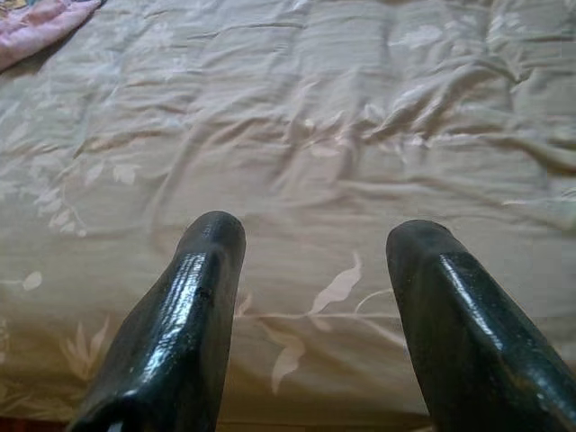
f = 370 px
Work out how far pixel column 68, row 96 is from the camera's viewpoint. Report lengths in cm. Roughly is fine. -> I'd estimate 54 centimetres.
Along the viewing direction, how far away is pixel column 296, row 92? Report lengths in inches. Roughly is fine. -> Estimated at 19 inches.
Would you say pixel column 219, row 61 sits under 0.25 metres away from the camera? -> No
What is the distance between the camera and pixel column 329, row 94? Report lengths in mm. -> I'd estimate 480 millimetres.
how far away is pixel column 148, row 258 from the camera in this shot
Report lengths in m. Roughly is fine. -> 0.37 metres.
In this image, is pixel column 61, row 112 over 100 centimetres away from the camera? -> No
